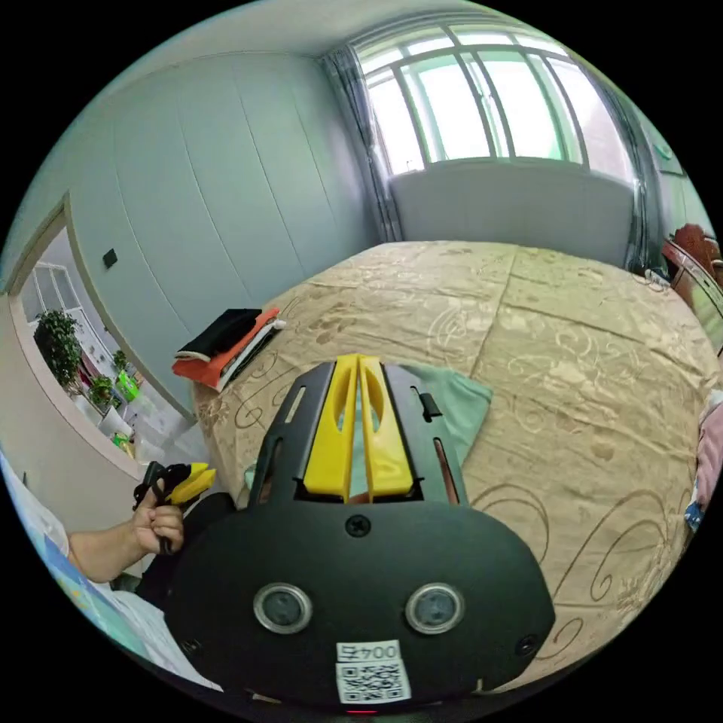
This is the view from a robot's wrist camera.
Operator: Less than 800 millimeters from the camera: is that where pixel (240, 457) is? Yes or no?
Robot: Yes.
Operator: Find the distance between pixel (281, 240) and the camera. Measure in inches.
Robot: It's about 64.4 inches away.
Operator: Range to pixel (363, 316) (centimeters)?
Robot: Pixel (363, 316) sits about 75.2 centimeters away.
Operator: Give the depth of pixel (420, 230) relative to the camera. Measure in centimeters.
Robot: Pixel (420, 230) sits about 202.0 centimeters away.
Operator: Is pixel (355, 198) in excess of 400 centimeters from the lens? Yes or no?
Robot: No.
